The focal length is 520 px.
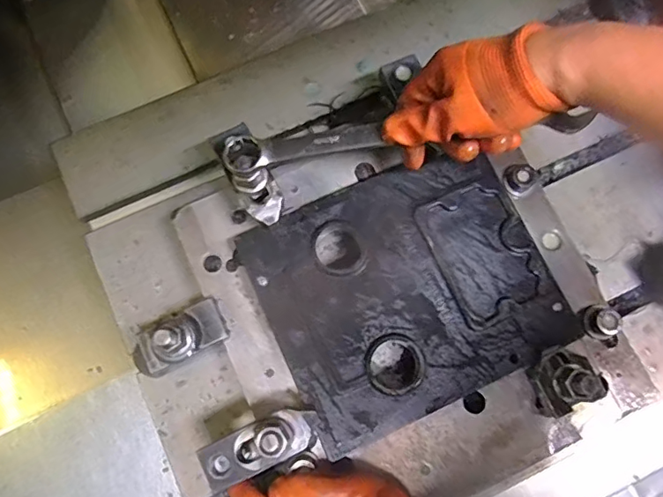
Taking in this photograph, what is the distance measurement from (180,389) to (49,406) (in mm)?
153

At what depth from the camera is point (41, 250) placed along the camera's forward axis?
1.918ft

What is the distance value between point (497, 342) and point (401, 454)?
130mm

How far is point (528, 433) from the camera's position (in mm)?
464

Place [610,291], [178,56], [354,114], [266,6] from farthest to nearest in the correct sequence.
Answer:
1. [178,56]
2. [266,6]
3. [354,114]
4. [610,291]

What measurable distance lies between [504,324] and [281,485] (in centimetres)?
23.5

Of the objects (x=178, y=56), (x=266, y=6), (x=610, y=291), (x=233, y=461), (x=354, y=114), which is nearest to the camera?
(x=233, y=461)

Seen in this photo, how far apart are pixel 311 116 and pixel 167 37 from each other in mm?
630

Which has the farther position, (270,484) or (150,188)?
(150,188)

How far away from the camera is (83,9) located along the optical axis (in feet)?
3.609

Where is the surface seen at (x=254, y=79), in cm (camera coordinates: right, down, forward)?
(-8.3, -18.3, 57.1)

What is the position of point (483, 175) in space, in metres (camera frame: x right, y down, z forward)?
(0.142, -0.068, 0.486)

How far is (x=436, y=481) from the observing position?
0.459 meters

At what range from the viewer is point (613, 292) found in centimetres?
51.5

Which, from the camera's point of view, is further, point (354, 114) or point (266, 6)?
point (266, 6)

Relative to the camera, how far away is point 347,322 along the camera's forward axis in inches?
18.39

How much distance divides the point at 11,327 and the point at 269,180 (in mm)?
337

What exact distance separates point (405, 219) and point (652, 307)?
0.265 metres

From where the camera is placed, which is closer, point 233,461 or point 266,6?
point 233,461

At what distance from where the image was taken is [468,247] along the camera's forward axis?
0.476 metres

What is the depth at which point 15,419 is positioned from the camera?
0.546m

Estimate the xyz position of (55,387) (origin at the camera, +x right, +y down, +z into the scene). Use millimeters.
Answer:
(-287, 144, 553)

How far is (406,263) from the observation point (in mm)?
475
